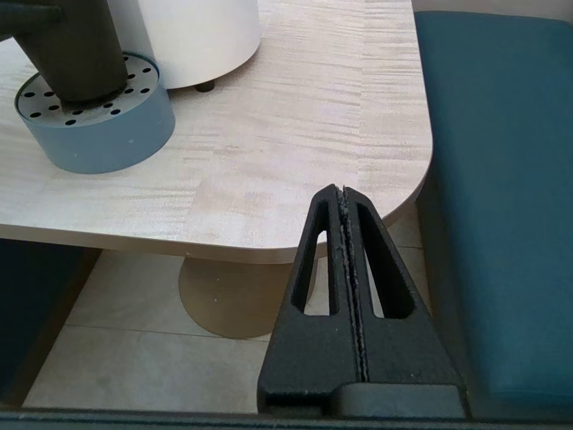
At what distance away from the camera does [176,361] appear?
3.177 feet

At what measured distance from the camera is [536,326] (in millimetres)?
560

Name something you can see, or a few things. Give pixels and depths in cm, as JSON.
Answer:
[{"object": "cup", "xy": [76, 54], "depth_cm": 30.2}, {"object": "drip tray", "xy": [100, 131], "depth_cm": 31.6}, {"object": "blue seat", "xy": [547, 209], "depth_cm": 69.2}]

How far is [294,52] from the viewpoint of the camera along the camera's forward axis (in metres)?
0.459

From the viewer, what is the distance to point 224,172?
1.083 ft

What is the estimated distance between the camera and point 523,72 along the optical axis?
3.194 feet

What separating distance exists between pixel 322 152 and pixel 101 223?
18.9cm

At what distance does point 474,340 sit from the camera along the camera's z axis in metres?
0.596

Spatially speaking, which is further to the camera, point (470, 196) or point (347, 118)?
point (470, 196)

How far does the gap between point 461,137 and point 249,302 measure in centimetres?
67.1

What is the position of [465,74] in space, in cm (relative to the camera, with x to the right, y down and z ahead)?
(46.7, -36.6, 98.1)

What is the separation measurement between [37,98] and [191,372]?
781 millimetres

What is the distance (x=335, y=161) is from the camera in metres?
0.335

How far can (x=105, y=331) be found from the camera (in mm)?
1029

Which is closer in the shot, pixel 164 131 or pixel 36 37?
pixel 36 37

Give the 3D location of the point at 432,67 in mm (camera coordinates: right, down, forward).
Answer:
(389, -393, 1010)

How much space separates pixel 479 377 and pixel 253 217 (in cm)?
48.4

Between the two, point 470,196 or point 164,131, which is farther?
point 470,196
